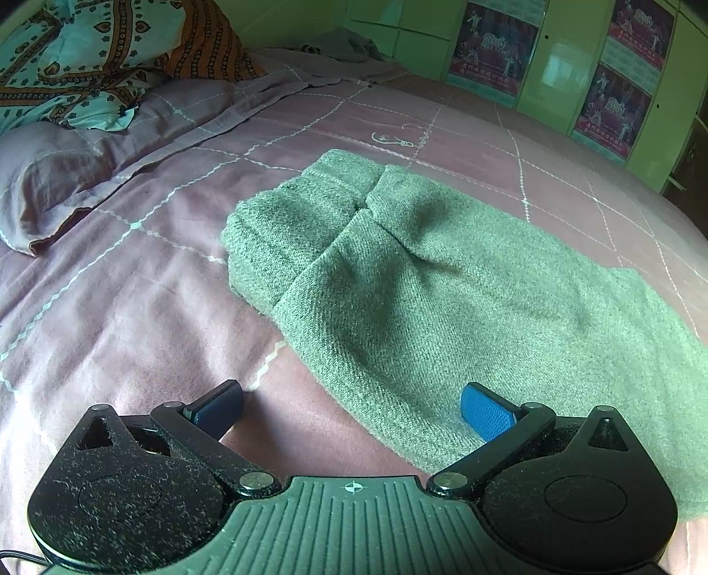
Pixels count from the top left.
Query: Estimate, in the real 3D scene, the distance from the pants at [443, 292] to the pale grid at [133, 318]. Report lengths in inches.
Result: 6.6 inches.
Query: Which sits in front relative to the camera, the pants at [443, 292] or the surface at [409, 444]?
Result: The surface at [409, 444].
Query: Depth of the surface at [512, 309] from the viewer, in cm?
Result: 17.8 centimetres.
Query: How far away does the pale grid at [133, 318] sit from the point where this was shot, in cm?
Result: 14.8 centimetres.
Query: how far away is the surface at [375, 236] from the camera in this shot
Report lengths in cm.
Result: 16.6 centimetres.
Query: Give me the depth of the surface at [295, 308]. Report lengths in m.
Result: 0.119 metres.
